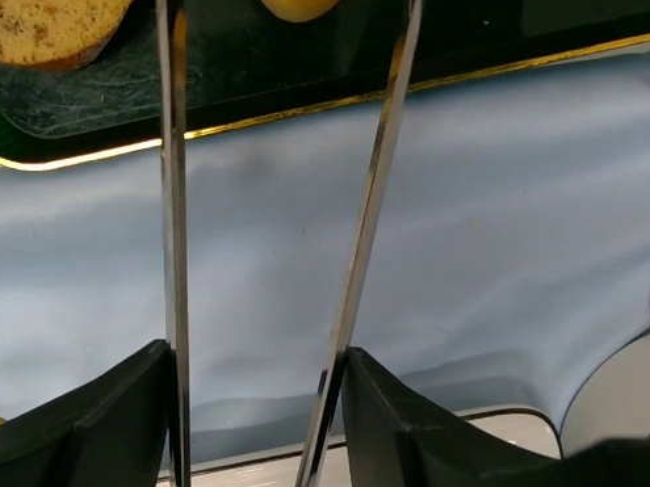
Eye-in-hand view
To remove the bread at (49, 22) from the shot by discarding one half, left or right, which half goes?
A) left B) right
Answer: A
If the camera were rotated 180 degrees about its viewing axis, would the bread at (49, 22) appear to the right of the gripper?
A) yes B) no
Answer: A
